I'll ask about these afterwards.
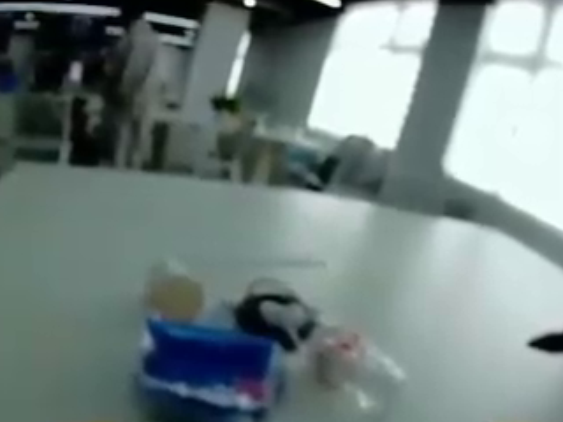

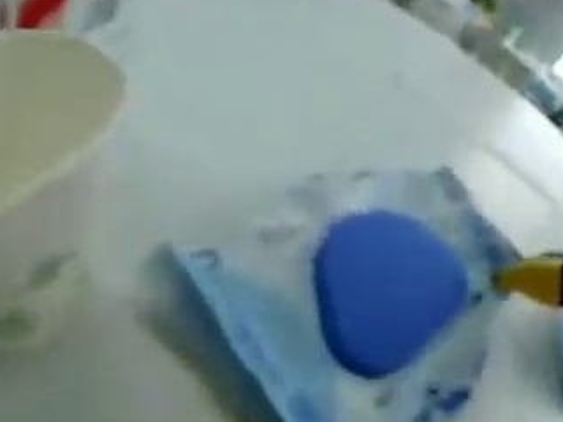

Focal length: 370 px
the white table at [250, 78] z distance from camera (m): 0.26
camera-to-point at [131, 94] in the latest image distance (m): 0.20
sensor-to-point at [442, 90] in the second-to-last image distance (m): 2.95
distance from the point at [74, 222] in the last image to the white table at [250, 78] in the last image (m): 0.21
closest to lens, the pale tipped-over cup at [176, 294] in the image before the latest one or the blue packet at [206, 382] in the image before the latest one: blue packet
